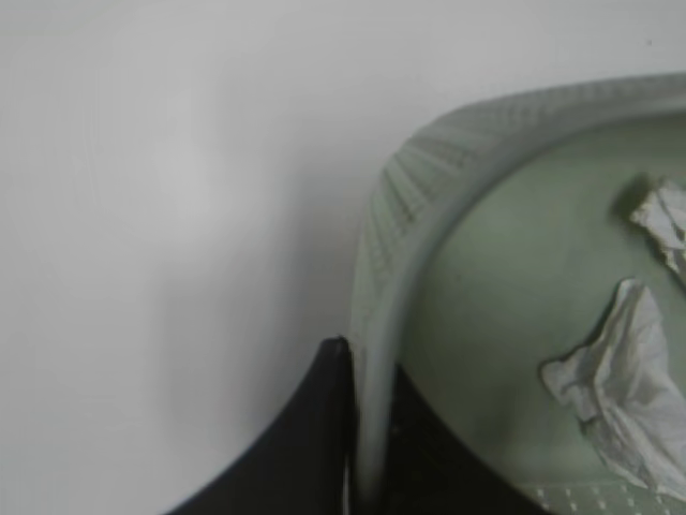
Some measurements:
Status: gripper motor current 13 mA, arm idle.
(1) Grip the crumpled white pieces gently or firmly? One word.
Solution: Gently
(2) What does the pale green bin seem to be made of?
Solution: Plastic
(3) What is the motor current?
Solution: 13 mA
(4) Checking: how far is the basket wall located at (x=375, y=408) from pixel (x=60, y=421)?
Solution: 0.180 metres.
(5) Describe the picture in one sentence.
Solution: A pale green bin holding crumpled white pieces, probably paper or tissue, sits on a light surface, with dark gripper fingers at its rim.
